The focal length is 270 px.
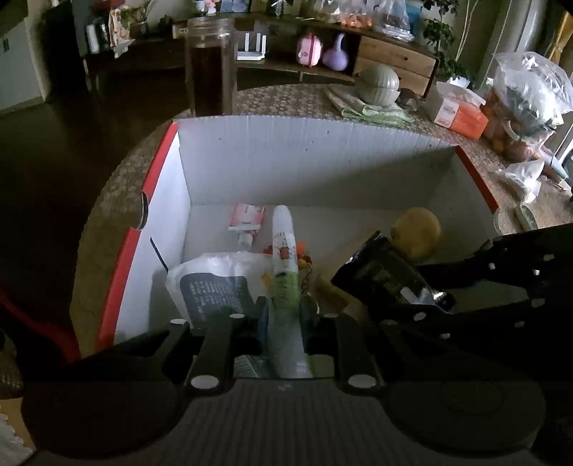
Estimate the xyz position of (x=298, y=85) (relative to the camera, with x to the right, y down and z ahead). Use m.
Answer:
(0.029, -0.325, 0.505)

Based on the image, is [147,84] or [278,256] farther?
[147,84]

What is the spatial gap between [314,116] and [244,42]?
59.84 inches

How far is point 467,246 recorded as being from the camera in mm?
217

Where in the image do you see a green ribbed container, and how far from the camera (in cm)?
(380, 84), 41.9 cm

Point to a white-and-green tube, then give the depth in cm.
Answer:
(283, 258), 17.1 cm

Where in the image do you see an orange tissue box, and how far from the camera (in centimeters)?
(462,115), 44.4 centimeters

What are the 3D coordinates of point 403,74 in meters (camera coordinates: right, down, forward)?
(0.742, -1.027, 1.325)

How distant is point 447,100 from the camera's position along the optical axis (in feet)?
1.423

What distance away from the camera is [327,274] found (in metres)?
0.223

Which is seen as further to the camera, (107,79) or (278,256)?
(107,79)

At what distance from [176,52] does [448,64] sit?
175.8 cm

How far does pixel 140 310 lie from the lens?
0.138 metres

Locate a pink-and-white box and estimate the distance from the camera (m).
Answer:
[247,217], 0.278 m

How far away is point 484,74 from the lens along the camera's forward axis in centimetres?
118.0

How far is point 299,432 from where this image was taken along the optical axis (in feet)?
0.143

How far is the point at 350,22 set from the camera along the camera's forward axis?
47.58 inches

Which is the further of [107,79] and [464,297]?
[107,79]

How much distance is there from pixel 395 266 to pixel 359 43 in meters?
1.613

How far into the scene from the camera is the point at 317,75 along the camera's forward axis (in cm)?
154.8

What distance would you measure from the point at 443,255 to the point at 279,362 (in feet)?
0.725
